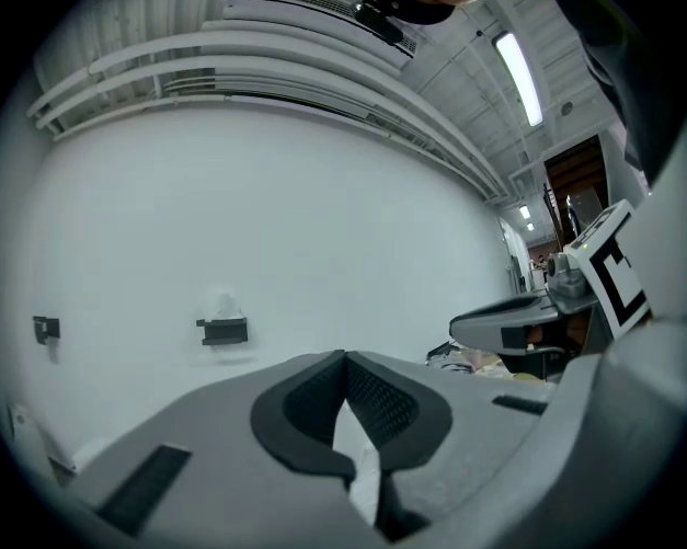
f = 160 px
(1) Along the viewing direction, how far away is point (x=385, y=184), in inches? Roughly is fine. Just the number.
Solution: 45
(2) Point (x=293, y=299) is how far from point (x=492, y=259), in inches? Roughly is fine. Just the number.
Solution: 106
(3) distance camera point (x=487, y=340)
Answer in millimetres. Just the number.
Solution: 109
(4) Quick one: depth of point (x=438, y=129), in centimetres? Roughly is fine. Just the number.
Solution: 116
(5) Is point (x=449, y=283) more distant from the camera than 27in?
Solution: Yes.
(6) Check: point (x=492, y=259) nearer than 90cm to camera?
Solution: No.
